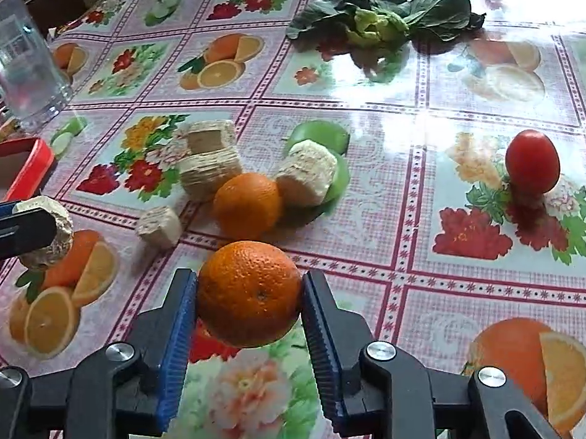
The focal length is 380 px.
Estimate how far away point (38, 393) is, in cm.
6.5
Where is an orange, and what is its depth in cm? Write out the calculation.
Pixel: (248, 281)
Edges: (245, 347), (251, 241)
Size in pixels = sqrt((251 - 245)^2 + (347 - 241)^2) = 106 px
Real size: about 3.4 cm
Depth = focal length * real size / size in pixels = 380 * 3.4 / 106 = 12.2 cm
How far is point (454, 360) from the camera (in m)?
0.126
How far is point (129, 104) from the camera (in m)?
0.346
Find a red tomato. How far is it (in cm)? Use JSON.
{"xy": [530, 159], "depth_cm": 15.4}
